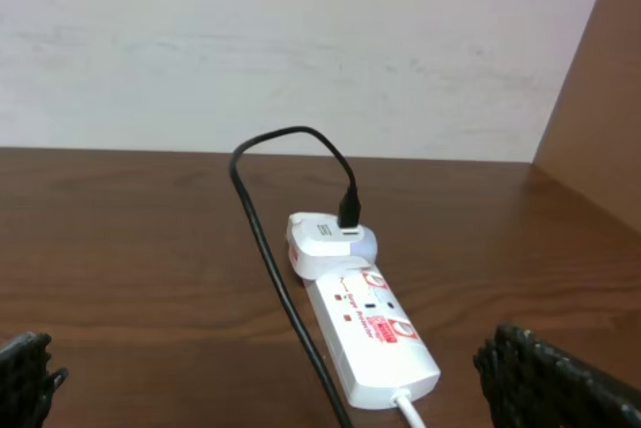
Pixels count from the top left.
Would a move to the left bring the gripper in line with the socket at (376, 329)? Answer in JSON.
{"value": false}
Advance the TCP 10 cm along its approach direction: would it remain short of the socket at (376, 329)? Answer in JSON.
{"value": true}
